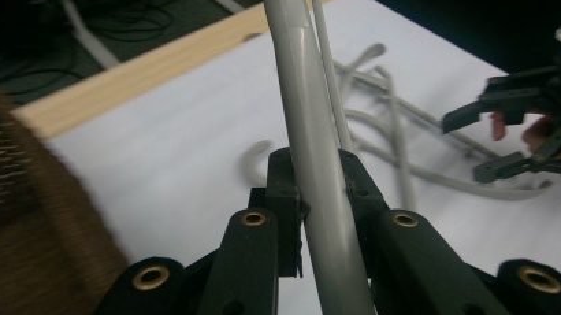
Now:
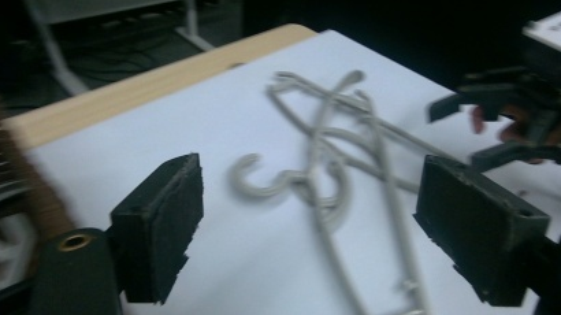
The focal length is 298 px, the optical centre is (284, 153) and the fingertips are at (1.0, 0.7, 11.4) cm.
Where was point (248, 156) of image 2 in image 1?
[260, 144]
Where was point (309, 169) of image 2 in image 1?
[321, 156]
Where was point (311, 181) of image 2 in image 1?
[321, 170]
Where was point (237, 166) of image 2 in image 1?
[249, 153]
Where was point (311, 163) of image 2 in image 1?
[323, 150]
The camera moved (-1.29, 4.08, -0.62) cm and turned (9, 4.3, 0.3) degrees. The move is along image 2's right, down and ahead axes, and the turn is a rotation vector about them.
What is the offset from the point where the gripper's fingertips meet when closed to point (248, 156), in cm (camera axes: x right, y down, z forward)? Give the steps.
Match in image 1: (260, 144)
Lens distortion: small
Without the rotation = (260, 144) rotated by (-9, -4.3, -0.3) degrees = (237, 191)
Disparity in y = 191 - 156 = 35 px
Pixels from centre = 191 - 153 = 38 px
Depth = (focal length × move down - pixels from centre × move ahead) / disparity = (298 × 4.08 - 38 × (-0.62)) / 35 = (1215.84 - (-23.56)) / 35 = 1239.4 / 35 = 35.4 cm
Right of the camera = (x - centre x) × depth / focal length = (248 - 284) × 35.4 / 298 = -4.3 cm
Down from the camera = (y - centre y) × depth / focal length = (156 - 153) × 35.4 / 298 = 0.4 cm
From the fingertips = (right, down, depth) - fingertips = (-4.3, 0.4, 35.4) - (1.0, 0.7, 11.4) = (-5.3, -0.3, 24.0) cm
Between the fingers? no
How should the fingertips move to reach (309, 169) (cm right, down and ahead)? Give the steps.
Match in image 1: (321, 156)
Lens distortion: small
Without the rotation = (321, 156) rotated by (-9, -4.3, -0.3) degrees = (299, 203)
Disparity in y = 203 - 169 = 34 px
Pixels from centre = 203 - 153 = 50 px
Depth = (focal length × move down - pixels from centre × move ahead) / disparity = (298 × 4.08 - 50 × (-0.62)) / 34 = (1215.84 - (-31)) / 34 = 1246.84 / 34 = 36.7 cm
Right of the camera = (x - centre x) × depth / focal length = (309 - 284) × 36.7 / 298 = 3.1 cm
Down from the camera = (y - centre y) × depth / focal length = (169 - 153) × 36.7 / 298 = 2.0 cm
From the fingertips = (right, down, depth) - fingertips = (3.1, 2.0, 36.7) - (1.0, 0.7, 11.4) = (2.1, 1.3, 25.3) cm
Between the fingers? no
